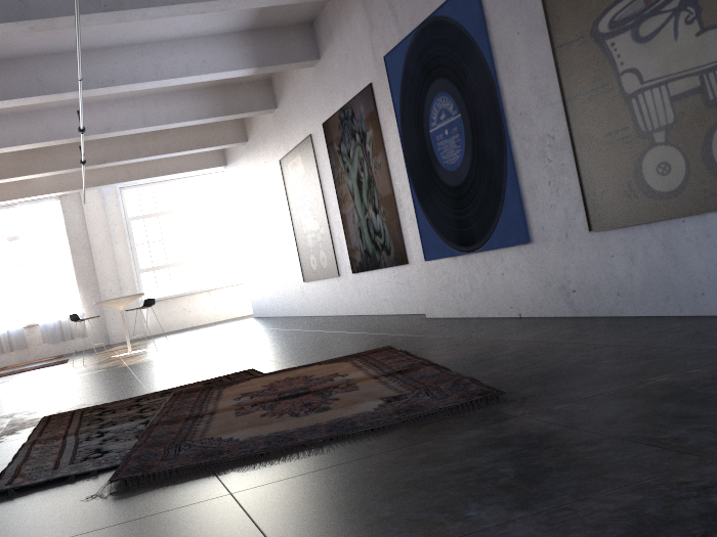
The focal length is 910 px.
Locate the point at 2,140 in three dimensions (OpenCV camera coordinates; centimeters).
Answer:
(-534, -192, 1360)

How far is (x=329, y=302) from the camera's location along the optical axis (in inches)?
552

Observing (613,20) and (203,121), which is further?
(203,121)

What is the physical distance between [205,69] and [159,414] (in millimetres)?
7009

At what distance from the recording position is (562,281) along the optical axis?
6630 mm

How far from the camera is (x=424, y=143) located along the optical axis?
28.1ft

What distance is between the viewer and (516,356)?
506cm

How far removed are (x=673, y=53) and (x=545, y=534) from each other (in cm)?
367

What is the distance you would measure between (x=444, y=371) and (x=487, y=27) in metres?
3.29

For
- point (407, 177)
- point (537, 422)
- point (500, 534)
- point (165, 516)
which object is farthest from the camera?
point (407, 177)

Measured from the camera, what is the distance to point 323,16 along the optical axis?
1155 centimetres

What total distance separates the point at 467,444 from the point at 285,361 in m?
4.71

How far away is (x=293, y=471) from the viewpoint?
324 cm

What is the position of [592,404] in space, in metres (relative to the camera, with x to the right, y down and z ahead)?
(0.86, 0.50, 3.34)

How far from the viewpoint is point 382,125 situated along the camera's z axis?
10251 mm

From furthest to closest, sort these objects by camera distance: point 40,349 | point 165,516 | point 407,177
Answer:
point 40,349, point 407,177, point 165,516

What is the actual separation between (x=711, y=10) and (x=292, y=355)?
15.6 ft

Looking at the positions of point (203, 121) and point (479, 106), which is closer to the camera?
point (479, 106)

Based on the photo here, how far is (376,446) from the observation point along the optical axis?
11.1 ft

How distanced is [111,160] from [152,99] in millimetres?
2977

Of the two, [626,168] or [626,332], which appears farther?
[626,168]

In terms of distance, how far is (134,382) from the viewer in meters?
8.80

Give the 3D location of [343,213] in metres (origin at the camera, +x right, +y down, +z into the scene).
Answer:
(-0.20, -0.75, 12.36)
